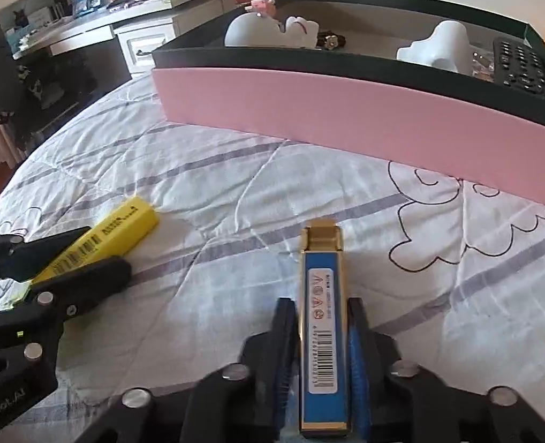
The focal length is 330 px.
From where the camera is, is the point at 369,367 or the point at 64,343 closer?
the point at 369,367

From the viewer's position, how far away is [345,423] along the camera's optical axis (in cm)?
7.7

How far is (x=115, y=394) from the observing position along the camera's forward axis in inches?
4.10

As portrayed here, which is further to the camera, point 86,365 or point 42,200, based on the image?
point 42,200

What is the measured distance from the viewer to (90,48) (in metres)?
1.767

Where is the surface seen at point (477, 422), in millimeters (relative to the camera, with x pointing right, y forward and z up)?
(46, 56, -48)

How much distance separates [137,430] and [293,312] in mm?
65

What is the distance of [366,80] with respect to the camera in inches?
5.84

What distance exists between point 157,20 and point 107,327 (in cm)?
103.5

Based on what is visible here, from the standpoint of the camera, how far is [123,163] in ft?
0.676

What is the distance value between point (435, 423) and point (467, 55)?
225mm

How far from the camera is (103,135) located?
0.785 ft

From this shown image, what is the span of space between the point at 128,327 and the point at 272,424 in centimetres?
8.4

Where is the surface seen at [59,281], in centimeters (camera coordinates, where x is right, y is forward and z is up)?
(-9.0, 11.5, -2.4)

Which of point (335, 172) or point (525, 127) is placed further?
point (335, 172)

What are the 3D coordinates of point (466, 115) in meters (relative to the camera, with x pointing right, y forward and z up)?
(0.091, 0.133, 0.052)

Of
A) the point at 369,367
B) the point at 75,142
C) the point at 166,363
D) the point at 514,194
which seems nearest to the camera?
the point at 369,367

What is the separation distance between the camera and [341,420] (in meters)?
0.078

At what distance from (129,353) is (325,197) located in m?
0.114

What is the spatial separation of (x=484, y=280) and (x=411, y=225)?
42mm

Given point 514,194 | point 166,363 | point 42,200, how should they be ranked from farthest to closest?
point 42,200 → point 514,194 → point 166,363

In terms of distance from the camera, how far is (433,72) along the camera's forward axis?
12.9 centimetres

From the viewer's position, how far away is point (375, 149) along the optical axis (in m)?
0.173
